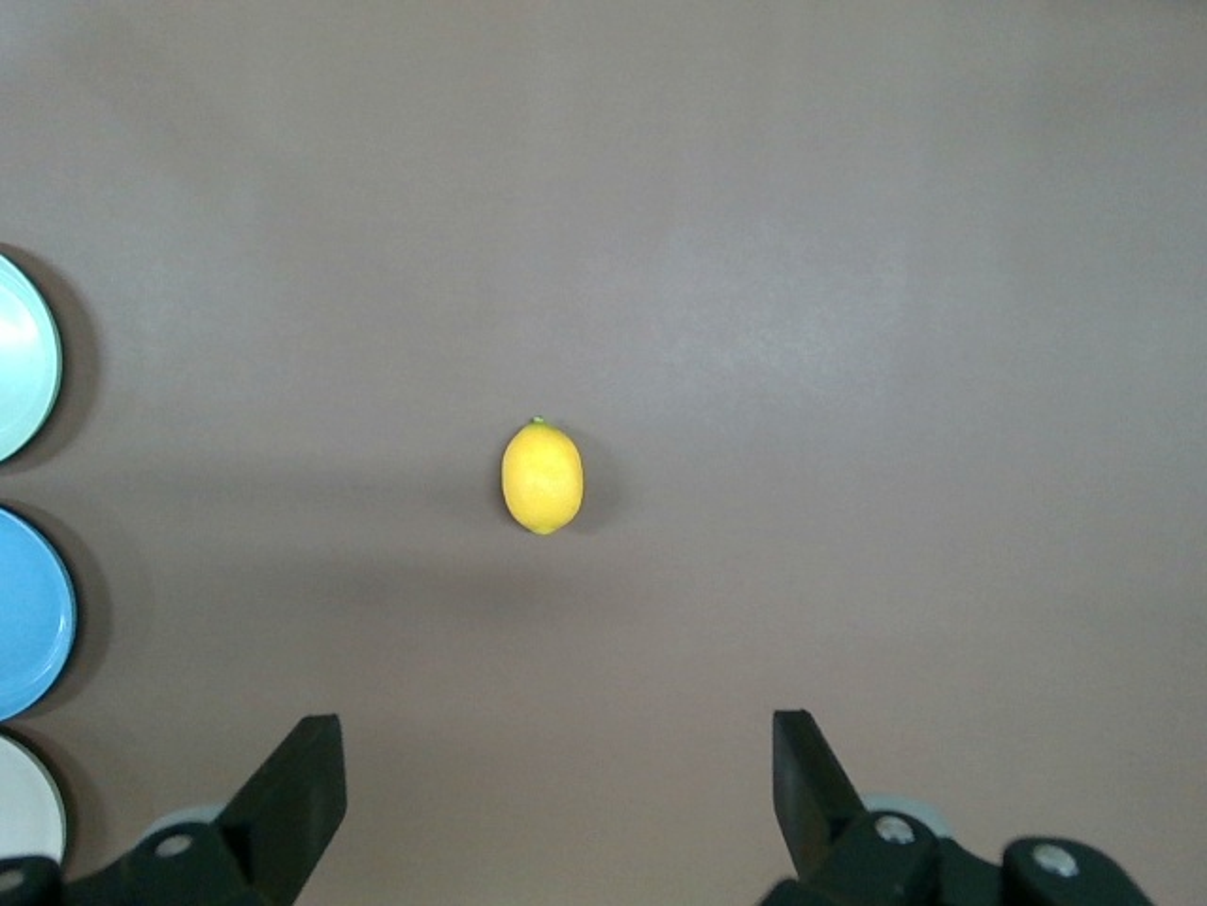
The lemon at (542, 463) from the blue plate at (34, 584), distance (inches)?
Approx. 17.9 in

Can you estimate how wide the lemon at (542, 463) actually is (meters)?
Approx. 0.062 m

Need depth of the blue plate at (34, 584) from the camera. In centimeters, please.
Approx. 61.8 cm

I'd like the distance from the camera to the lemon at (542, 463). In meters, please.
Approx. 0.563 m

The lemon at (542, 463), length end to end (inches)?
Approx. 3.5 in

